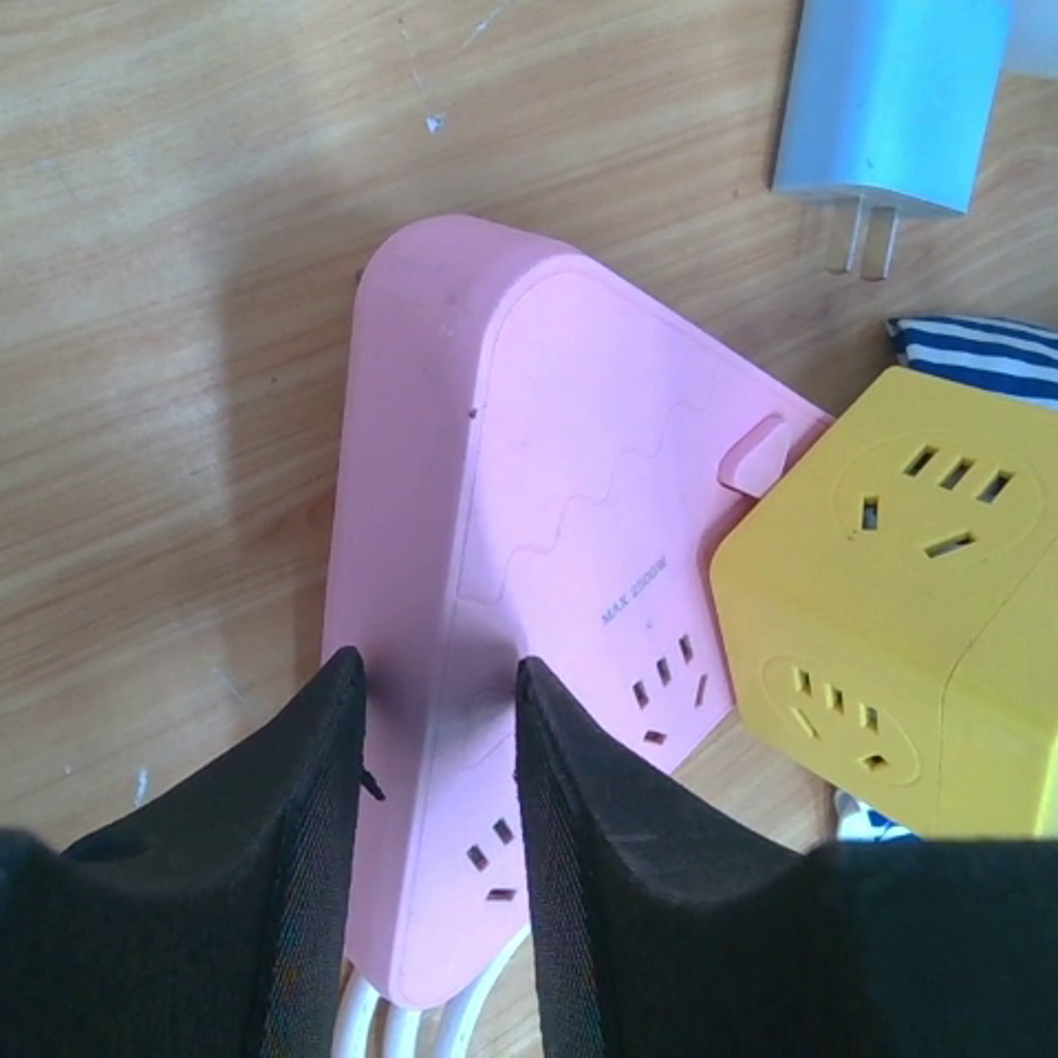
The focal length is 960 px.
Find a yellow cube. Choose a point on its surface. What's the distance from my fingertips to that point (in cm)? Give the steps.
Where the fingertips would meet: pixel (437, 657), depth ≈ 14.9 cm
Yellow cube: pixel (966, 571), depth ≈ 14.5 cm
Ahead = object depth - fingertip depth = 14.5 - 14.9 = -0.4 cm
Right of the fingertips ≈ 8.1 cm
Down from the fingertips ≈ -1.3 cm
Distance = √(ahead² + right² + down²) = √((-0.4)² + 8.1² + (-1.3)²) = 8.2 cm
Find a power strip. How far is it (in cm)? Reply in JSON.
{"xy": [571, 439], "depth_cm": 13.6}
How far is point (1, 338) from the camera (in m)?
0.14
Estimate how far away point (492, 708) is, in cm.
14.9
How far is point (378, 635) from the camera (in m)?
0.14
